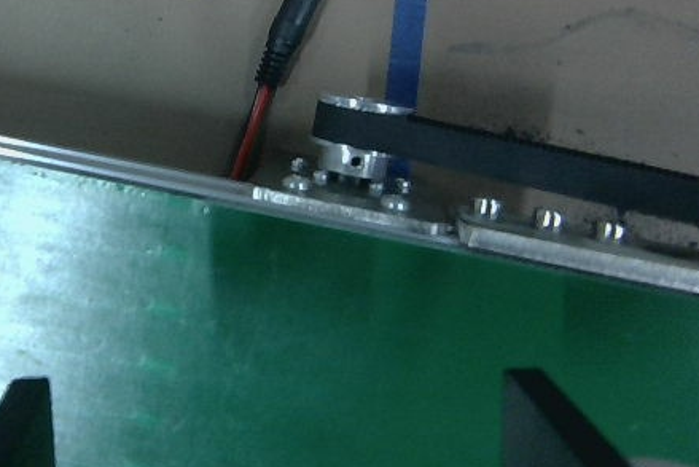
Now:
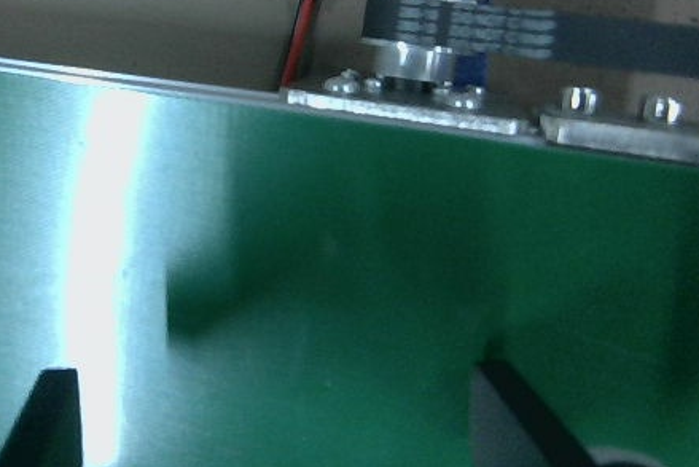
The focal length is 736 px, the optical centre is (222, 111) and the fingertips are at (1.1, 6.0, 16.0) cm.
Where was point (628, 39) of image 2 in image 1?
[526, 161]
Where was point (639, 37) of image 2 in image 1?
[534, 160]
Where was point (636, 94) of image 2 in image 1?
[529, 204]
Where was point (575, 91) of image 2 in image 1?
[483, 201]
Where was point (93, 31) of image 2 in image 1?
[67, 102]
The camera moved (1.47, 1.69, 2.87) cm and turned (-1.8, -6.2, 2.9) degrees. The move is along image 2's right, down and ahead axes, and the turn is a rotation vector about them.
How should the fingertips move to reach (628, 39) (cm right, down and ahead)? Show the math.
Match in image 1: (526, 161)
Lens distortion: small
With the camera's turn undone = (526, 161) rotated by (1.8, 6.2, -2.9) degrees = (625, 122)
Disparity in y = 122 − 39 = 83 px
Pixels from centre = 122 − 111 = 11 px
Depth = (focal length × move down − pixels from centre × move ahead) ÷ disparity = (736 × 1.69 − 11 × 2.87) ÷ 83 = (1243.84 − 31.57) ÷ 83 = 1212.27 ÷ 83 = 14.6 cm
Right of the camera = (x − centre x) × depth ÷ focal length = (628 − 222) × 14.6 ÷ 736 = 8.1 cm
Down from the camera = (y − centre y) × depth ÷ focal length = (39 − 111) × 14.6 ÷ 736 = -1.4 cm
From the fingertips = (right, down, depth) − fingertips = (8.1, -1.4, 14.6) − (1.1, 6.0, 16.0) = (7.0, -7.4, -1.4) cm
Is that point where the fingertips would close? no
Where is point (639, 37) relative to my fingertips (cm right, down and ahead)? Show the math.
Match in image 1: (534, 160)
Lens distortion: small
With the camera's turn undone = (534, 160) rotated by (1.8, 6.2, -2.9) degrees = (634, 120)
Disparity in y = 120 − 37 = 83 px
Pixels from centre = 120 − 111 = 9 px
Depth = (focal length × move down − pixels from centre × move ahead) ÷ disparity = (736 × 1.69 − 9 × 2.87) ÷ 83 = (1243.84 − 25.83) ÷ 83 = 1218.01 ÷ 83 = 14.7 cm
Right of the camera = (x − centre x) × depth ÷ focal length = (639 − 222) × 14.7 ÷ 736 = 8.3 cm
Down from the camera = (y − centre y) × depth ÷ focal length = (37 − 111) × 14.7 ÷ 736 = -1.5 cm
From the fingertips = (right, down, depth) − fingertips = (8.3, -1.5, 14.7) − (1.1, 6.0, 16.0) = (7.2, -7.5, -1.3) cm
Is that point where the fingertips would close? no
